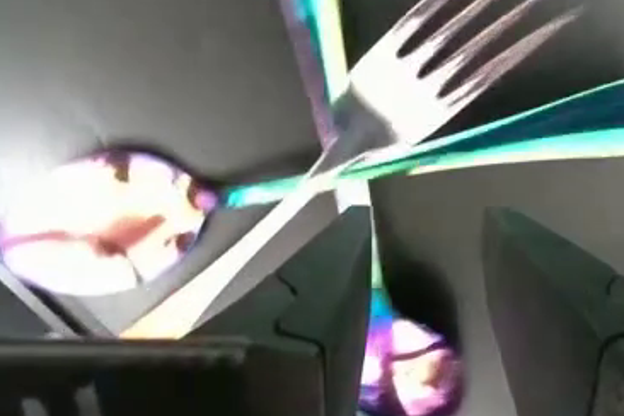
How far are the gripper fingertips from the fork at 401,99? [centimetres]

Roughly 5.5 cm.

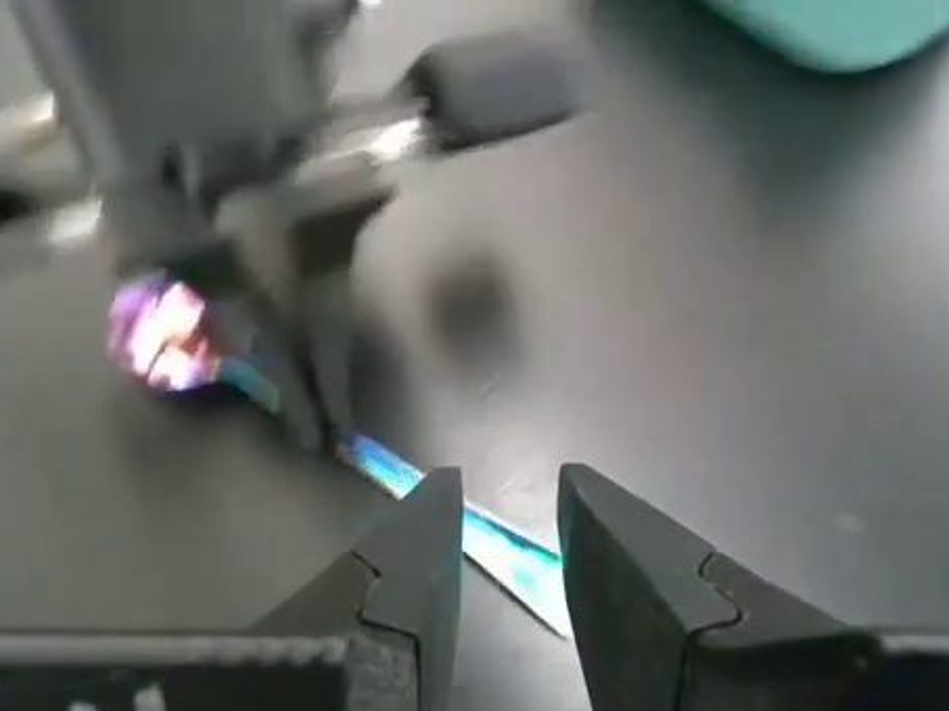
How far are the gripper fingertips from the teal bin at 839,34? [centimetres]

Roughly 28.7 cm.

